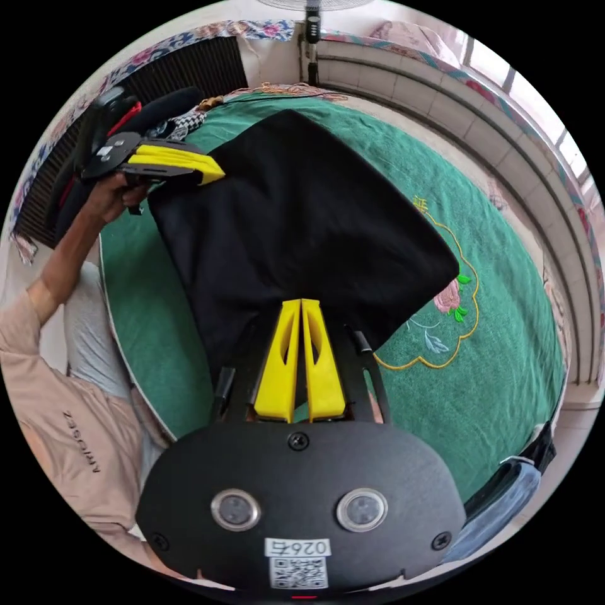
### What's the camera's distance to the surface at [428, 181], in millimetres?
237 mm

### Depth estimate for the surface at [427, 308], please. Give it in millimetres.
206 mm

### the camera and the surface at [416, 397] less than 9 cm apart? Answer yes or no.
no

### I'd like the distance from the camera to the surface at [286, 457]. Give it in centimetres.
4.1 cm

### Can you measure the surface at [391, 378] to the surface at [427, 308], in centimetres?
10.6 cm

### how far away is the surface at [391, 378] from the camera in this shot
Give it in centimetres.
19.4 cm

